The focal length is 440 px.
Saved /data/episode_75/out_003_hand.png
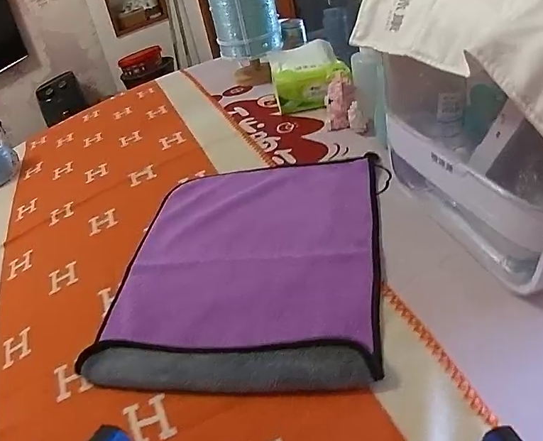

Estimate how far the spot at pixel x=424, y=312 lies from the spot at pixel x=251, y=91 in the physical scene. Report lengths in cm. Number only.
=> 64.3
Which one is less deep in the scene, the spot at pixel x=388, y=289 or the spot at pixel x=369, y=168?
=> spot at pixel x=388, y=289
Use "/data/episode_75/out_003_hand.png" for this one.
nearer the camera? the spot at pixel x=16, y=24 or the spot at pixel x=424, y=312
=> spot at pixel x=424, y=312
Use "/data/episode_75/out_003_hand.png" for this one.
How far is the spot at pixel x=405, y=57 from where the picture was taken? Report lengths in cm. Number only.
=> 41.9
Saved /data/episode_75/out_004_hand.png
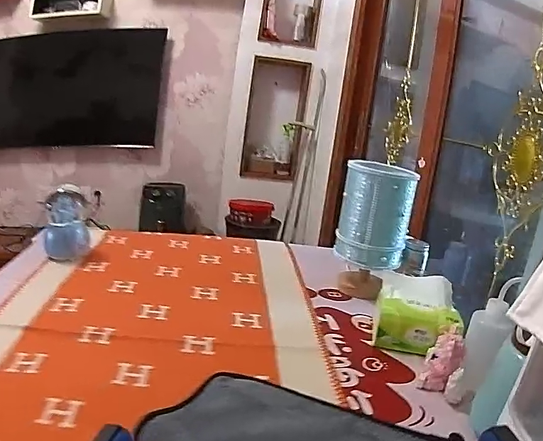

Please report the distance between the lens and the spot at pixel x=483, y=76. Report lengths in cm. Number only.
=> 76.0
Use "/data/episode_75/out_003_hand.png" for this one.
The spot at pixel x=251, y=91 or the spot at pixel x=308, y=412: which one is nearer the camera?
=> spot at pixel x=308, y=412
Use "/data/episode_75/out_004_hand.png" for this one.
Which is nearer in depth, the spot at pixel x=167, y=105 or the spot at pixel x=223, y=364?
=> spot at pixel x=223, y=364
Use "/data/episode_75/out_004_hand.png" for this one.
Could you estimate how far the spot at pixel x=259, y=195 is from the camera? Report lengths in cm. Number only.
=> 222.7
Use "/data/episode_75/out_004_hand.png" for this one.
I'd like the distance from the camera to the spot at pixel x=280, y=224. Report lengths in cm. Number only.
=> 220.4
